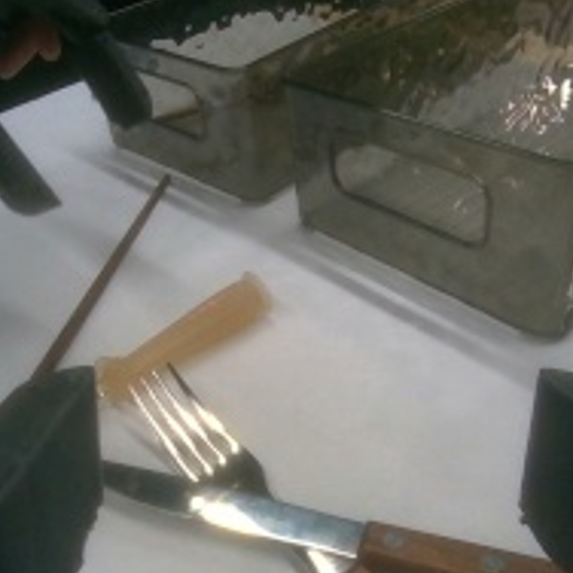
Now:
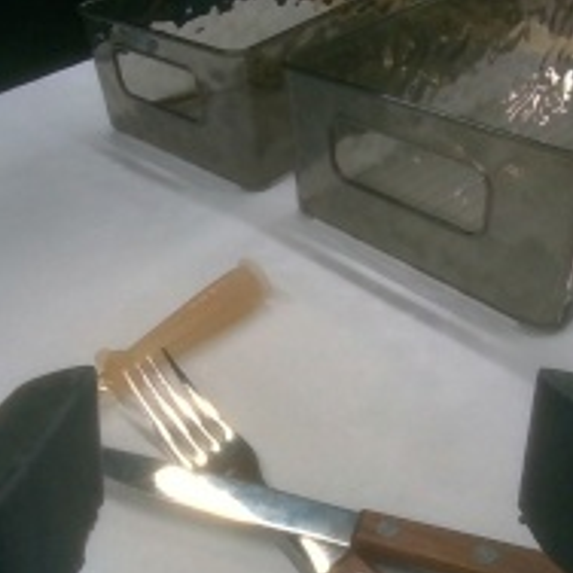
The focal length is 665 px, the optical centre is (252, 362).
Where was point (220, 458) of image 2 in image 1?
[226, 471]
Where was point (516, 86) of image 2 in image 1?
[513, 97]
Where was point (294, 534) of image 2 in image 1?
[301, 547]
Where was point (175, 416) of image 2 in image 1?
[180, 430]
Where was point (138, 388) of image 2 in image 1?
[144, 402]
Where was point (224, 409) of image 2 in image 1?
[228, 422]
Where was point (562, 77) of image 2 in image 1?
[559, 87]
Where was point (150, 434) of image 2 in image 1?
[156, 448]
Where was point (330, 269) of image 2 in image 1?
[332, 281]
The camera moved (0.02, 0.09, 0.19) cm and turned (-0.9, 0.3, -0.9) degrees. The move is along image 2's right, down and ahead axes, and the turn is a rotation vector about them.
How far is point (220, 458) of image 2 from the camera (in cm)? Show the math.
Match in image 1: (226, 471)
Lens distortion: small
With the camera's turn undone = (226, 471) rotated by (0.9, -0.3, 0.9) degrees = (221, 460)
Disparity in y = 460 - 458 = 2 px, too small to triangulate
Depth by eye ≈ 23.3 cm
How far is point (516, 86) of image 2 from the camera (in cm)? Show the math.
Match in image 1: (513, 97)
Lens distortion: small
With the camera's turn undone = (513, 97) rotated by (0.9, -0.3, 0.9) degrees = (515, 90)
Disparity in y = 90 - 86 = 4 px, too small to triangulate
Depth by eye ≈ 41.4 cm
